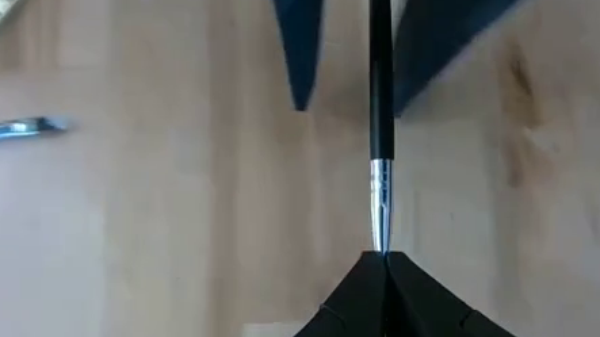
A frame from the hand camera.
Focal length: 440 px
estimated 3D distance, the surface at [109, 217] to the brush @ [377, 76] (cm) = 9
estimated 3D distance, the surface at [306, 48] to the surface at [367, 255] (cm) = 5
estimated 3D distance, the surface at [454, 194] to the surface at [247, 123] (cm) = 7
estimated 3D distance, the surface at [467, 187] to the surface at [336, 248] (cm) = 5
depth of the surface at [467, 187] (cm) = 13
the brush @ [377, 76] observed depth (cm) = 12
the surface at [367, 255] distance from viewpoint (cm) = 10
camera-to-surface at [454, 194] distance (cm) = 13
